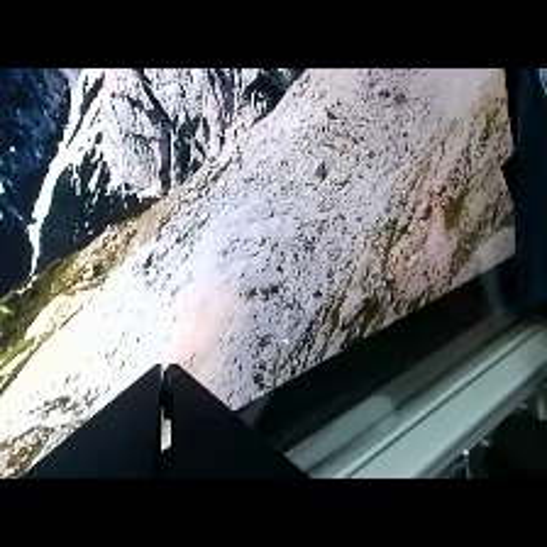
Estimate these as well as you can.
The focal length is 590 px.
### Depth reading at point (296,133)? Give it in inches. A rough figure will do. Format: JSON
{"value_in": 18}

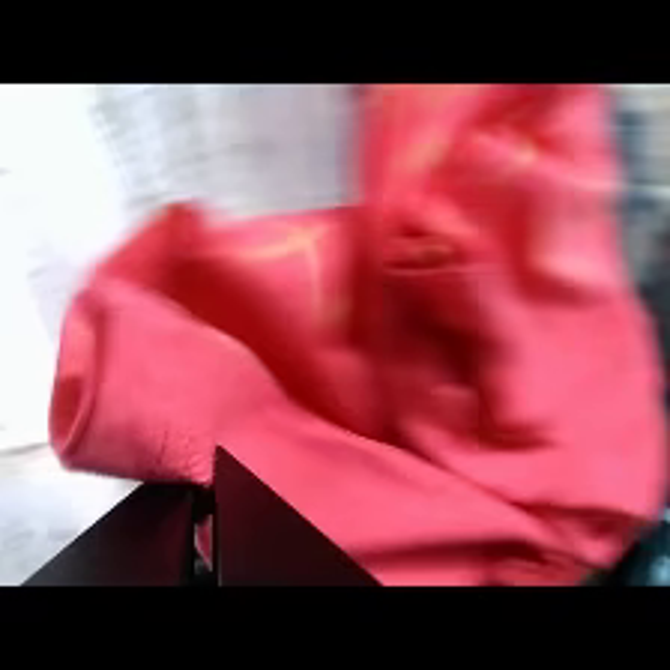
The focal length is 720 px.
### Depth reading at point (130,569)? Give it in inches. A rough figure will do. Format: JSON
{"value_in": 4}

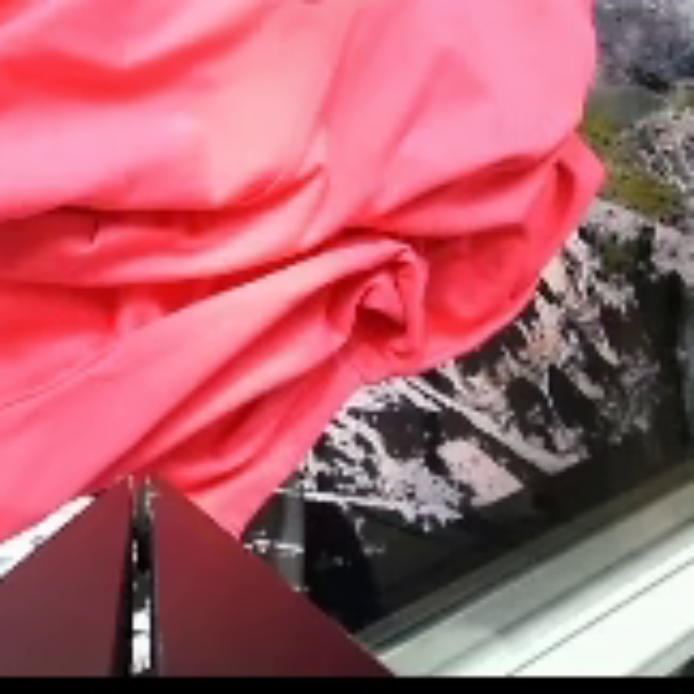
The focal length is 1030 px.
### Depth reading at point (310,404)? Give it in inches. A rough figure will do. Format: JSON
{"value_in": 20}

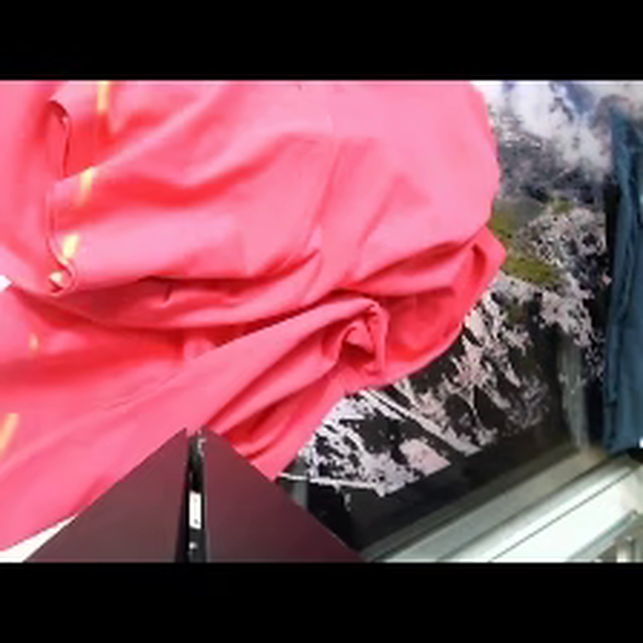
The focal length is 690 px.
### Depth reading at point (196,354)? Give it in inches. A rough figure will do. Format: JSON
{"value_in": 18}

